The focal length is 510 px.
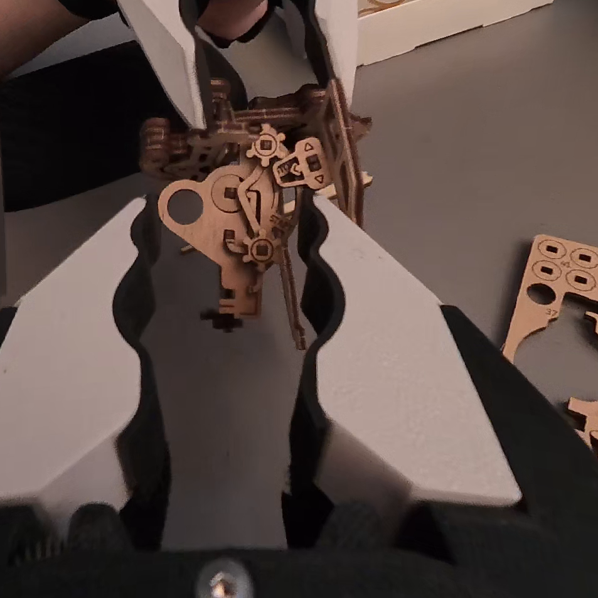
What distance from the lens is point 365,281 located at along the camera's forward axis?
101 millimetres

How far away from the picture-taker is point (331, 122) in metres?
0.14

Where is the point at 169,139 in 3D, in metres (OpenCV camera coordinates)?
(-0.039, -0.047, 0.139)

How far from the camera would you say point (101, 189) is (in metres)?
0.27

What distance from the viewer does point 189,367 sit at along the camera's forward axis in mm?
207

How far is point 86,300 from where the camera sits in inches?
3.54

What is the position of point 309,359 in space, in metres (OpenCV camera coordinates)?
(0.001, 0.009, 0.084)

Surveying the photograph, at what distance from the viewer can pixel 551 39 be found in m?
0.33

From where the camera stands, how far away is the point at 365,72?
0.32 m

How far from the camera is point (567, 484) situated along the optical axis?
7.2 cm

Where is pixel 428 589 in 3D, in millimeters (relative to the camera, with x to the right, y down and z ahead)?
(12, 28, 56)

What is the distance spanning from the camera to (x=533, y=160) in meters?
0.27
